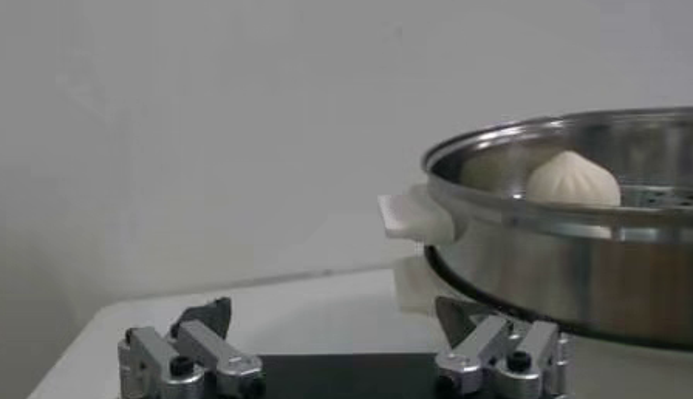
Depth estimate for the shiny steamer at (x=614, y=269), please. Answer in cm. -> 26 centimeters.
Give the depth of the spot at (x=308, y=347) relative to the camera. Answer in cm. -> 57 centimeters.
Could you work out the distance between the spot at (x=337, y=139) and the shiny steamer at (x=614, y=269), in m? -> 0.47 meters.
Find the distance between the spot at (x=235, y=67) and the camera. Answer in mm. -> 651 millimeters.
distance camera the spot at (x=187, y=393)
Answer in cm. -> 16 centimeters.
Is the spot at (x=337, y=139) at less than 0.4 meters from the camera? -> No.
